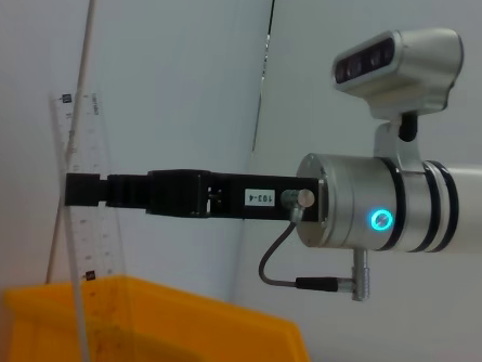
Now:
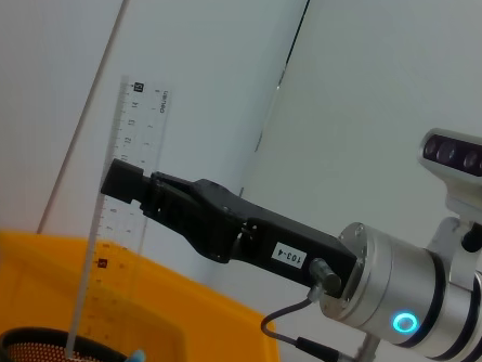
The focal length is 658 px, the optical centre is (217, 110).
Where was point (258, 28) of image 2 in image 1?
[228, 33]
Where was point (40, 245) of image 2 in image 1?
[51, 295]
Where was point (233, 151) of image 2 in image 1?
[229, 157]
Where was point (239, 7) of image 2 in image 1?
[205, 16]
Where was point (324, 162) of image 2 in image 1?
[321, 150]
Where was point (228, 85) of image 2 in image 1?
[209, 94]
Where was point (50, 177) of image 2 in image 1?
[47, 225]
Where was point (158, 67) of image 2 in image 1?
[135, 93]
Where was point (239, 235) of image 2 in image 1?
moved
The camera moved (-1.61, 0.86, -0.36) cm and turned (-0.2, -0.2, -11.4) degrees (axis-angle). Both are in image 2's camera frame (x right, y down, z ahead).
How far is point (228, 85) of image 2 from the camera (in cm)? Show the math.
Match in image 1: (209, 94)
Lens distortion: small
With the camera's turn undone = (209, 94) rotated by (0.2, 0.2, 11.4) degrees = (215, 91)
Disparity in x = 215 - 228 = -13 px
Pixels from centre = 215 - 217 = -2 px
Depth = (focal length × move right - pixels from centre × move ahead) / disparity = (658 × (-1.61) - (-2) × (-0.36)) / (-13) = (-1059.38 - 0.72) / (-13) = -1060.1 / (-13) = 81.5 cm
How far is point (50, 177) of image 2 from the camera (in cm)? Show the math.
Match in image 1: (47, 225)
Lens distortion: small
With the camera's turn undone = (47, 225) rotated by (0.2, 0.2, 11.4) degrees = (30, 187)
Disparity in x = 30 - 50 = -20 px
Pixels from centre = 30 - 217 = -187 px
Depth = (focal length × move right - pixels from centre × move ahead) / disparity = (658 × (-1.61) - (-187) × (-0.36)) / (-20) = (-1059.38 - 67.32) / (-20) = -1126.7 / (-20) = 56.3 cm
